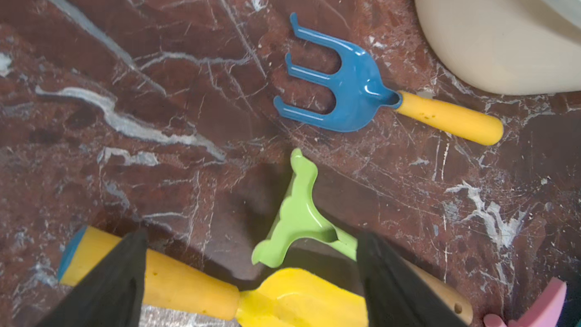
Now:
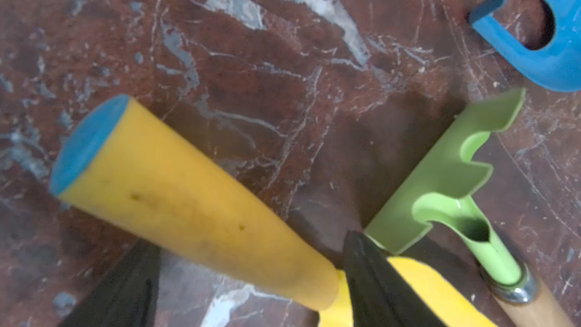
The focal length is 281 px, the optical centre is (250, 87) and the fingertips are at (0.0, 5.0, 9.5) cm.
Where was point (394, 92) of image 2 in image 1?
[249, 168]
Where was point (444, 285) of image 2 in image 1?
[311, 277]
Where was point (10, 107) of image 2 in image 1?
[33, 251]
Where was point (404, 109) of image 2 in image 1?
[259, 175]
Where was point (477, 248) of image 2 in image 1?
[336, 246]
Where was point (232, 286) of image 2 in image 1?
[181, 323]
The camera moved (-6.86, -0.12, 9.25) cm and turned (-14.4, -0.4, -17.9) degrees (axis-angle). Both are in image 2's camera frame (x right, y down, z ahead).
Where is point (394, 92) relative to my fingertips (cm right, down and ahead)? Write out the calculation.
Match in image 1: (249, 168)
Lens distortion: small
Corrected for the turn = (249, 168) rotated by (14.4, 0.4, 17.9) degrees = (238, 93)
Shift in x = 238 − 394 = -156 px
Pixels from centre = 238 − 250 = -12 px
Depth = (focal length × move right − pixels from centre × move ahead) / shift = (281 × (-6.86) − (-12) × 9.25) / (-156) = (-1927.66 − (-111)) / (-156) = -1816.66 / (-156) = 11.6 cm
Right of the camera = (x − centre x) × depth / focal length = (394 − 250) × 11.6 / 281 = 5.9 cm
Down from the camera = (y − centre y) × depth / focal length = (92 − 87) × 11.6 / 281 = 0.2 cm
From the fingertips = (right, down, depth) − fingertips = (5.9, 0.2, 11.6) − (0.0, 5.0, 9.5) = (5.9, -4.8, 2.1) cm
Would the fingertips close on that exact spot? no
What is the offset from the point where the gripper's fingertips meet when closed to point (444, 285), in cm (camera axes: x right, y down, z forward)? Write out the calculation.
Match in image 1: (311, 277)
Lens distortion: small
Corrected for the turn = (311, 277) rotated by (14.4, 0.4, 17.9) degrees = (262, 197)
Shift in x = 262 − 444 = -182 px
Pixels from centre = 262 − 250 = 12 px
Depth = (focal length × move right − pixels from centre × move ahead) / shift = (281 × (-6.86) − 12 × 9.25) / (-182) = (-1927.66 − 111) / (-182) = -2038.66 / (-182) = 11.2 cm
Right of the camera ≈ 7.8 cm
Down from the camera ≈ 7.4 cm
From the fingertips = (right, down, depth) − fingertips = (7.8, 7.4, 11.2) − (0.0, 5.0, 9.5) = (7.8, 2.4, 1.7) cm
Would the fingertips close on that exact spot? no
